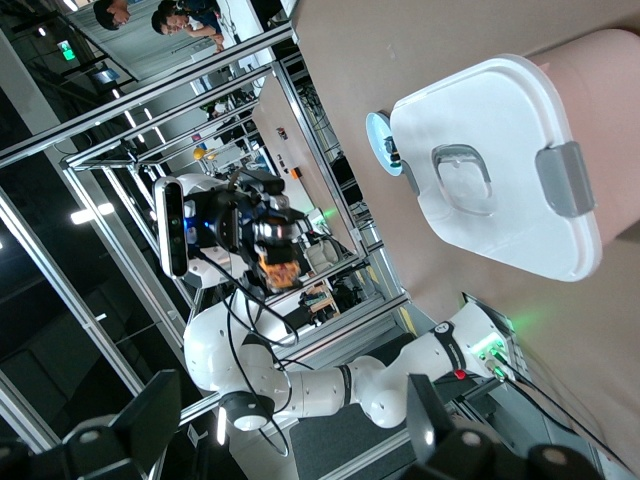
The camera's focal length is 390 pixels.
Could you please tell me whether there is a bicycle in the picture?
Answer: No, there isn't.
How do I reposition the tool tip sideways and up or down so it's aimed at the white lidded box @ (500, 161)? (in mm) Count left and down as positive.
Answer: -197, -115
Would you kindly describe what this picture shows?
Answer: A sideways view of a robotics workspace with a white robot arm, a metal frame, and a white-lidded container on a brown tabletop, with people in the background.
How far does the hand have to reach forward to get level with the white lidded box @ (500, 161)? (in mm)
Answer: 248
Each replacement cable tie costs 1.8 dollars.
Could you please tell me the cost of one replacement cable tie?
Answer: 1.8 dollars
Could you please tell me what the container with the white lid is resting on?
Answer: The brown tabletop
